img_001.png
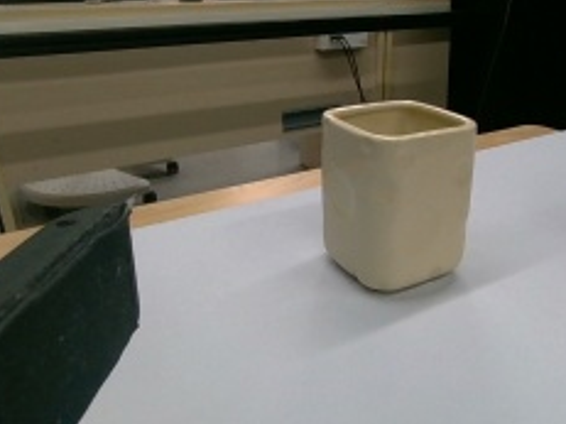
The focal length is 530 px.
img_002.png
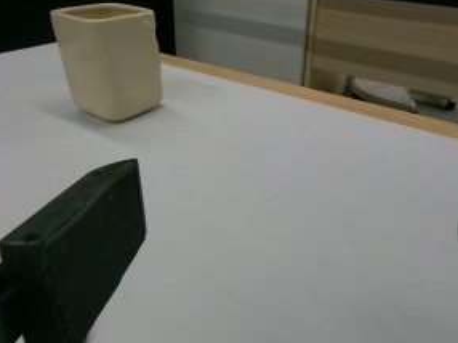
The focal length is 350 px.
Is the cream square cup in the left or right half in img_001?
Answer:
right
